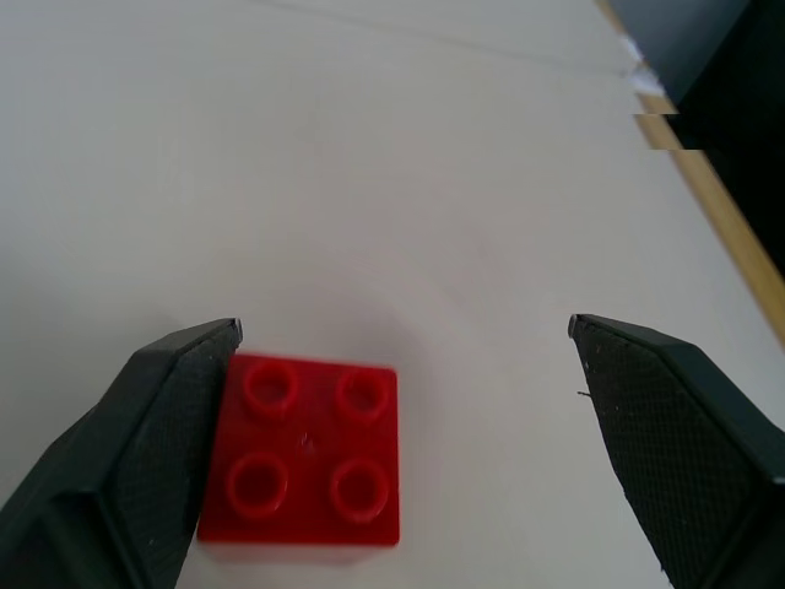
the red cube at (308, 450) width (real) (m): 0.03
